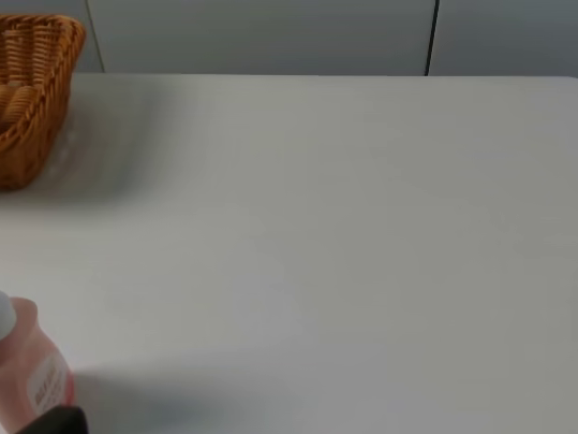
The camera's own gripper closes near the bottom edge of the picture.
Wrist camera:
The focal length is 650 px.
I'm aiming for the bottle: left or right from here?
Left
